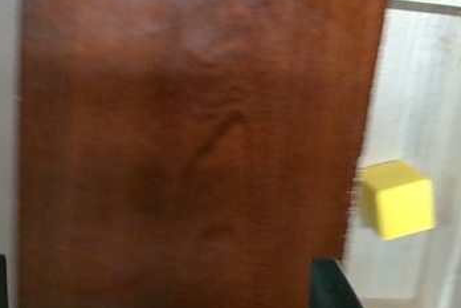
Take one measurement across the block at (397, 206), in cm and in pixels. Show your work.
Physical size ≈ 6.9 cm
Endpoints: (391, 160), (402, 237)
Size in pixels = sqrt((402 - 391)^2 + (237 - 160)^2) = 78 px
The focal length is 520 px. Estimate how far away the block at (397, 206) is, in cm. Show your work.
Depth = focal length * physical size / size in pixels = 520 * 6.9 / 78 = 46.0 cm
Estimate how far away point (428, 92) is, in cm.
47.8
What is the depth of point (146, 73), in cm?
35.9
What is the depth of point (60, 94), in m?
0.36
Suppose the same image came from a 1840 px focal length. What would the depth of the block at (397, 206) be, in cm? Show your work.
Depth = focal length * physical size / size in pixels = 1840 * 6.9 / 78 = 162.8 cm
